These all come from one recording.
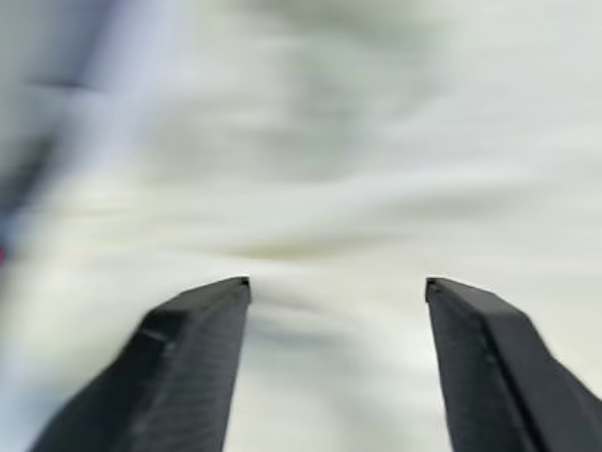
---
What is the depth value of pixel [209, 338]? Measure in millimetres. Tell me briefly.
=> Somewhere near 78 mm.
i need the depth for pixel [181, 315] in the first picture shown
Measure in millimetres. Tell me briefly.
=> Estimated at 74 mm.
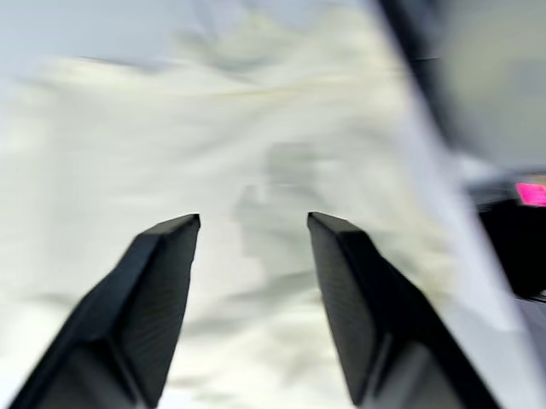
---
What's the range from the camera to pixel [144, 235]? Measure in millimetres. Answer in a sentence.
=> It's roughly 73 mm from the lens.
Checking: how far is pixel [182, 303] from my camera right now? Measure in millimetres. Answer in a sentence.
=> The depth is 84 mm.
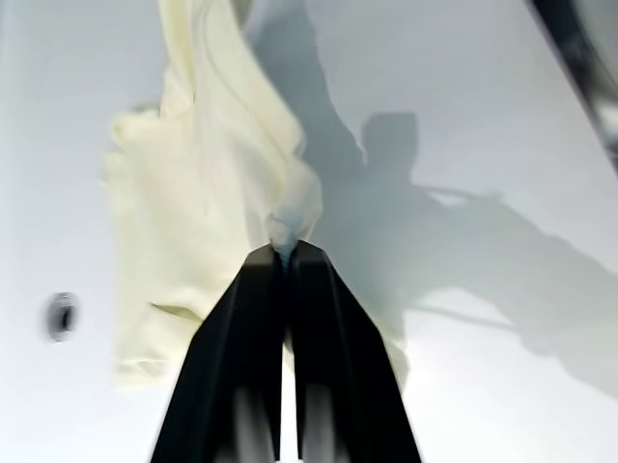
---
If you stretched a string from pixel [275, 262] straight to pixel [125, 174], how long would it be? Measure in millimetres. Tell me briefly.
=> Roughly 300 mm.
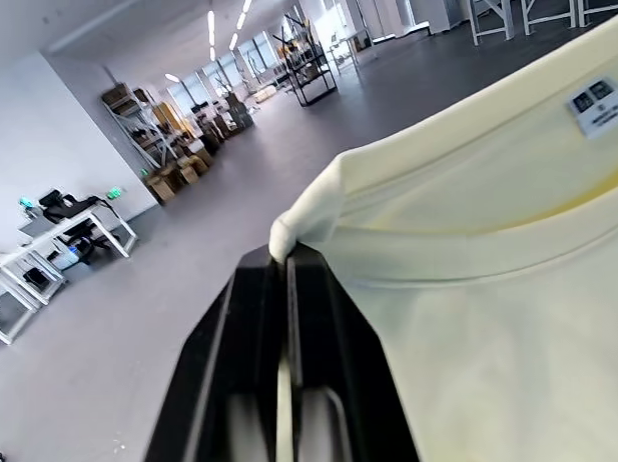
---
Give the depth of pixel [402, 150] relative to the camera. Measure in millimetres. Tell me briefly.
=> Somewhere near 91 mm.
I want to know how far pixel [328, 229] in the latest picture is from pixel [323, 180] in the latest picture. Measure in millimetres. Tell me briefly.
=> Around 14 mm.
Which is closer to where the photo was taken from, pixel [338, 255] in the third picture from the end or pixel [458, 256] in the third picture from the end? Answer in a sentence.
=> Pixel [338, 255] in the third picture from the end is nearer.
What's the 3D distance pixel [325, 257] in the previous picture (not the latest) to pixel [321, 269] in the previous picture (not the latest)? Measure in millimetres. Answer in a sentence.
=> They're about 6 mm apart.
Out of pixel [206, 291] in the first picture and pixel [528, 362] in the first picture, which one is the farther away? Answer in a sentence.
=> Pixel [206, 291] in the first picture lies farther out.
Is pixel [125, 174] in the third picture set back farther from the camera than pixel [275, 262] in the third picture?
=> yep
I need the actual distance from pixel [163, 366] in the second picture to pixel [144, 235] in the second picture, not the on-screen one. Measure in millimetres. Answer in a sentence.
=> I'd say 36 mm.
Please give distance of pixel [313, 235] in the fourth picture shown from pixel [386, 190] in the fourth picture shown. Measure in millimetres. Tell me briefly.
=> Roughly 28 mm.
